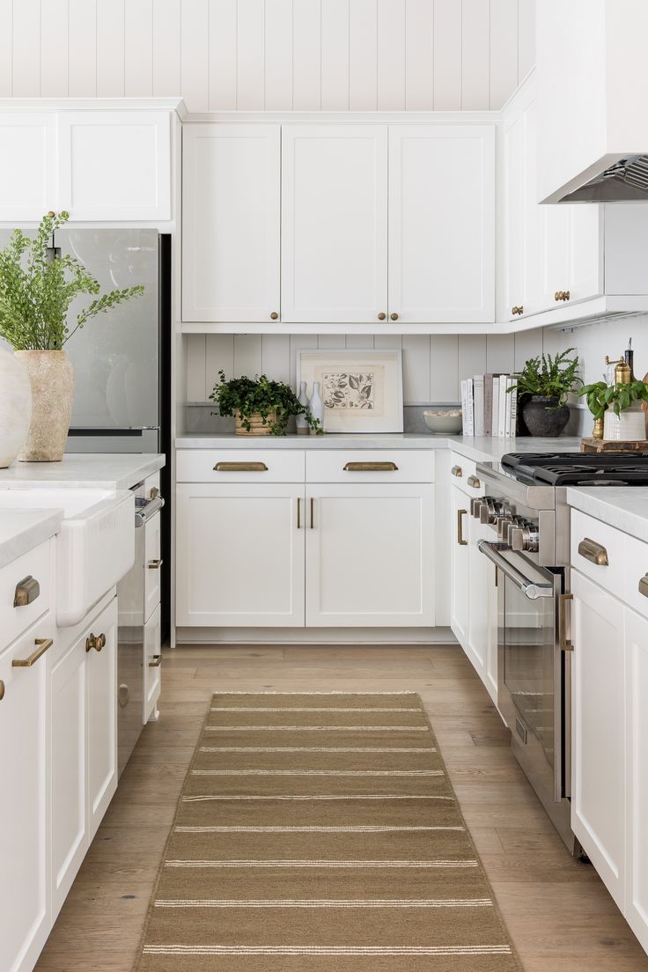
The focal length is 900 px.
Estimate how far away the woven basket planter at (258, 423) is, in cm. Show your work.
Edges: (234, 423), (277, 423)
Real size ~ 19.3 cm
Size in the image = 277 - 234 = 43 px
Depth = focal length * real size / size in the image = 900 * 19.3 / 43 = 404.0 cm
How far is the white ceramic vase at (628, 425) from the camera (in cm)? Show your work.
Edges: (603, 422), (646, 422)
Real size ~ 12.4 cm
Size in the image = 646 - 603 = 43 px
Depth = focal length * real size / size in the image = 900 * 12.4 / 43 = 259.5 cm
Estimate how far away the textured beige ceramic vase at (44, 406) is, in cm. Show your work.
Edges: (44, 350), (48, 462)
Real size ~ 31.1 cm
Size in the image = sqrt((48 - 44)**2 + (462 - 350)**2) = 112 px
Depth = focal length * real size / size in the image = 900 * 31.1 / 112 = 249.9 cm
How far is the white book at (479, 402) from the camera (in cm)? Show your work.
Edges: (478, 375), (479, 436)
Real size ~ 27.1 cm
Size in the image = sqrt((479 - 478)**2 + (436 - 375)**2) = 61 px
Depth = focal length * real size / size in the image = 900 * 27.1 / 61 = 399.8 cm
